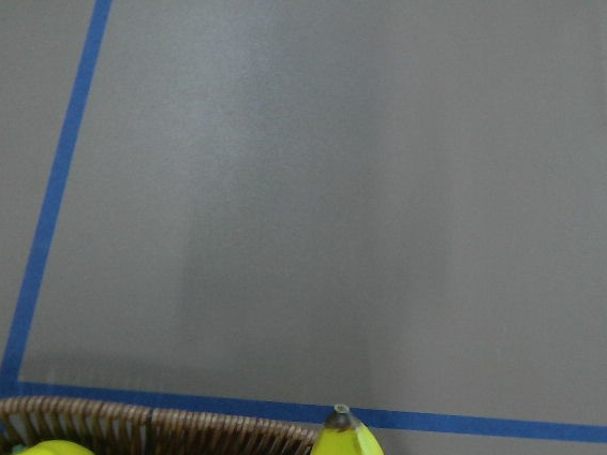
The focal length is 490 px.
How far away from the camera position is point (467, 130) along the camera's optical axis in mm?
348

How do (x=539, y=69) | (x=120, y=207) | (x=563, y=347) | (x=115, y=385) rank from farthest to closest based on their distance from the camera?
(x=539, y=69), (x=563, y=347), (x=120, y=207), (x=115, y=385)

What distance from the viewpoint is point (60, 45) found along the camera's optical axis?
319 millimetres

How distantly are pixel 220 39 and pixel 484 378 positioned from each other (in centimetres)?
28.0

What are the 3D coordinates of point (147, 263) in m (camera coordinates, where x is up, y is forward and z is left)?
(-0.021, 0.293, 0.092)

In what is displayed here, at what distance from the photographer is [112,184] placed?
0.302m

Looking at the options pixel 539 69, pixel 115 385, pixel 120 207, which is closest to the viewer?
pixel 115 385

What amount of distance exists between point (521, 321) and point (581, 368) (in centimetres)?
4.9

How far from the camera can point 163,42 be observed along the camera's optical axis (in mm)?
330

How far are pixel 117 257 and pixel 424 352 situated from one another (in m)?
0.194

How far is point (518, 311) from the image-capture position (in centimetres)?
32.1

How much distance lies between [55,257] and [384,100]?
9.18 inches

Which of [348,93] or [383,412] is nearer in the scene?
[383,412]

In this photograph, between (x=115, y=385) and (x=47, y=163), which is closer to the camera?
(x=115, y=385)

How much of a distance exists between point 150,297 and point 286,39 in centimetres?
19.7

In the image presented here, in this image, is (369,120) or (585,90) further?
(585,90)

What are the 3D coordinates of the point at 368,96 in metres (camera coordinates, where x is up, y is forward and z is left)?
(0.091, 0.344, -0.045)

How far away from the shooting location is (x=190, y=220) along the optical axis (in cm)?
30.3

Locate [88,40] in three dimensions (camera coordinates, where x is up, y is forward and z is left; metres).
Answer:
(0.122, 0.323, 0.140)

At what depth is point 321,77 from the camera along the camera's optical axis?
1.119 feet

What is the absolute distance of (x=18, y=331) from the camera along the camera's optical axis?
27.4 centimetres

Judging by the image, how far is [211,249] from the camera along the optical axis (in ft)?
0.987

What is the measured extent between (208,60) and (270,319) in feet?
0.577
